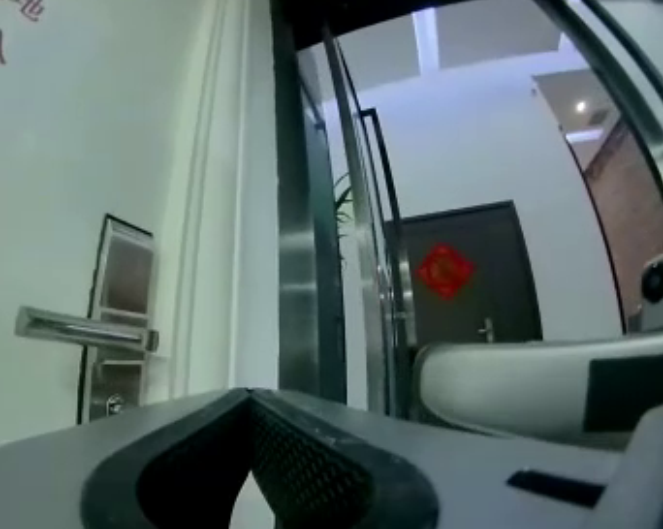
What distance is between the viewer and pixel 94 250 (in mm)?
227

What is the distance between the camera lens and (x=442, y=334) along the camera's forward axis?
3.005 meters

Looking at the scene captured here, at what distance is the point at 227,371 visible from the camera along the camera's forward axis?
0.351 metres

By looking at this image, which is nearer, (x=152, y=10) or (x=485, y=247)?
(x=152, y=10)

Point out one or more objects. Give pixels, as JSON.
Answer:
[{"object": "glass partition", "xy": [351, 196]}]

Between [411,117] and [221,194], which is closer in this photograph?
[221,194]

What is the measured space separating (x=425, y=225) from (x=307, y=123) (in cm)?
282.6

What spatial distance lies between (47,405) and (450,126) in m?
4.270

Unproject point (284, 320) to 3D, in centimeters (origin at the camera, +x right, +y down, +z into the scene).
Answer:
(-9.1, 11.3, 57.5)

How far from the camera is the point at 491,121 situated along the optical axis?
3.477m

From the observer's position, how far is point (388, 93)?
3.917 meters

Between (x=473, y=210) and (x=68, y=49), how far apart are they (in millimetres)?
3621

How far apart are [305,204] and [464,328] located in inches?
110.34

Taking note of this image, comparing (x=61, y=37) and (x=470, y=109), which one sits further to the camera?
(x=470, y=109)

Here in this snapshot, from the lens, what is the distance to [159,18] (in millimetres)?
342

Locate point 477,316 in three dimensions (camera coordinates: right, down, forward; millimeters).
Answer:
(1472, 514, 2956)

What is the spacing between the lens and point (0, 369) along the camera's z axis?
0.410 ft

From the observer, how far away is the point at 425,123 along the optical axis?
3672 millimetres
